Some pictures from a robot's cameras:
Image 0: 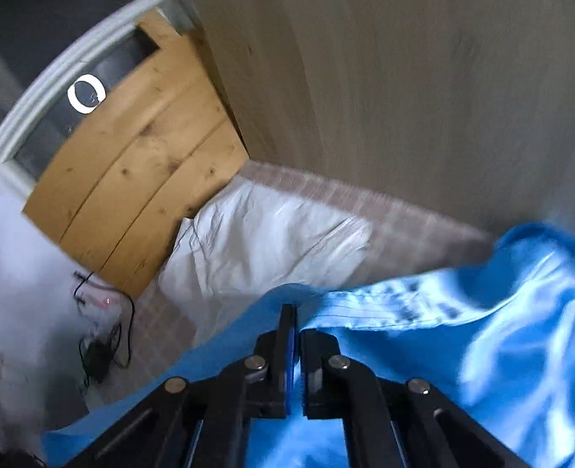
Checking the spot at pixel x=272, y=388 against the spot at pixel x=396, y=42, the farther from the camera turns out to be the spot at pixel x=396, y=42.
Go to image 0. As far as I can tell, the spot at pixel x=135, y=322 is 40.8 centimetres from the camera.
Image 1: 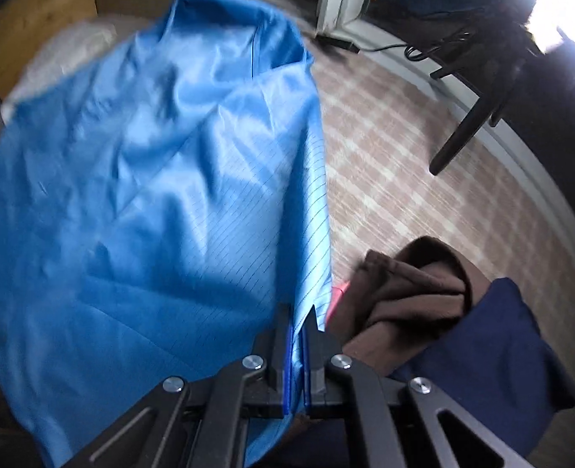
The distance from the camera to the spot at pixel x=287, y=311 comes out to 10.9 centimetres.
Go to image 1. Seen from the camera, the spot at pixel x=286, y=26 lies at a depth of 23.4 centimetres.
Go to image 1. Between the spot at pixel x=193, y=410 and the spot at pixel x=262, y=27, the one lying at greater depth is the spot at pixel x=262, y=27.
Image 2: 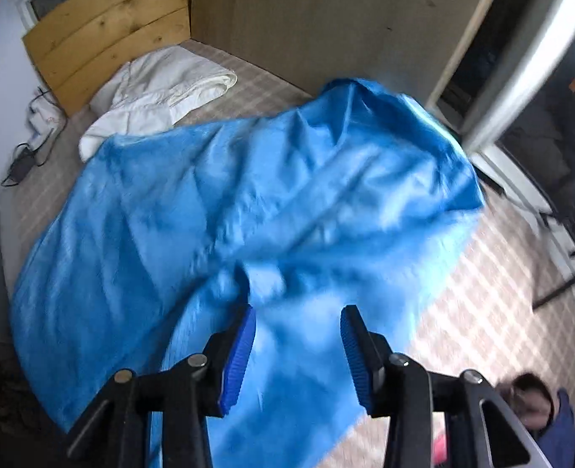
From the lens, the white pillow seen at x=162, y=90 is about 33.7 centimetres away.
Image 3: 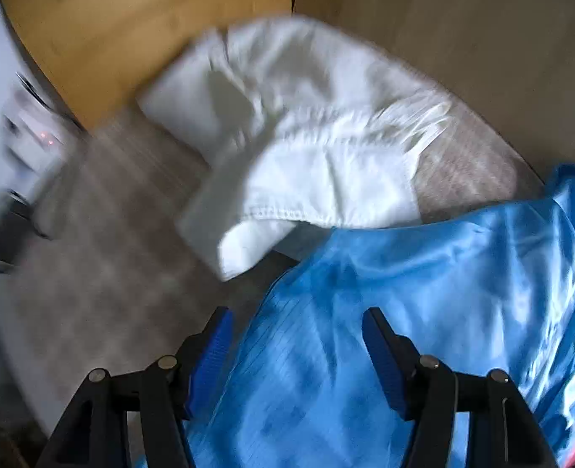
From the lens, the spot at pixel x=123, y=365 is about 17.6 centimetres away.
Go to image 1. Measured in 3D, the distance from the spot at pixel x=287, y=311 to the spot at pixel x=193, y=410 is 5.9 centimetres.
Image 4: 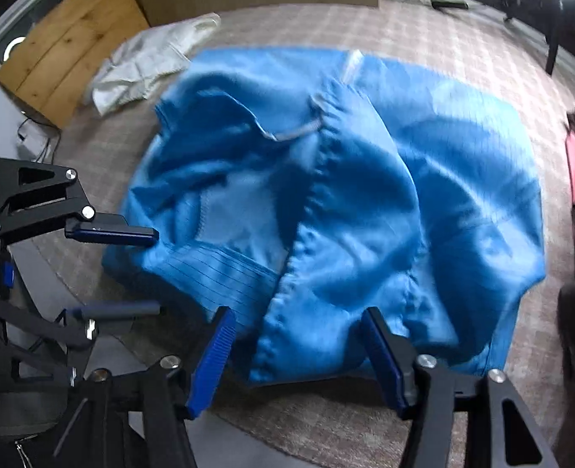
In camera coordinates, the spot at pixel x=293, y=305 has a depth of 11.5 centimetres.
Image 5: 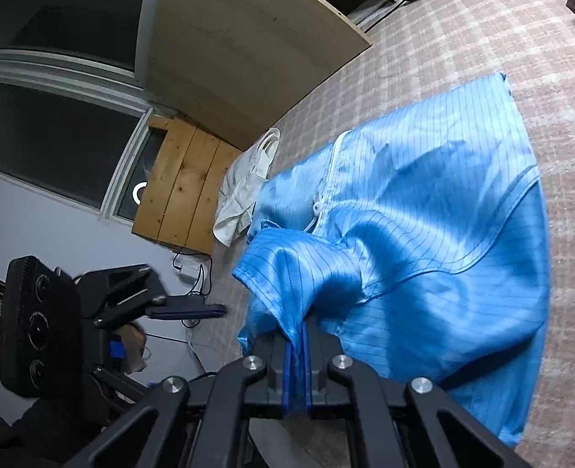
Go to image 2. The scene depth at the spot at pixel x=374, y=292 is 23.3 centimetres.
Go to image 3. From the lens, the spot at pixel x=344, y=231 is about 17.4 centimetres away.
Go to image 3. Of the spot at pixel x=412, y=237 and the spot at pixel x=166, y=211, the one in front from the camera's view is the spot at pixel x=412, y=237.
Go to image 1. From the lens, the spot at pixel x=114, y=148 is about 20.4 centimetres away.
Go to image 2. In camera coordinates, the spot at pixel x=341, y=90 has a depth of 28.7 centimetres.
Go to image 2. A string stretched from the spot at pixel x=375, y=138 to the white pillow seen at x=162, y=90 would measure 33.5 centimetres.
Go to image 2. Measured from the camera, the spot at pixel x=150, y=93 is 32.9 centimetres away.
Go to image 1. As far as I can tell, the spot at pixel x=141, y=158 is 20.2 centimetres from the camera.
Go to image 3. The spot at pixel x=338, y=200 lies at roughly 17.6 centimetres from the camera.
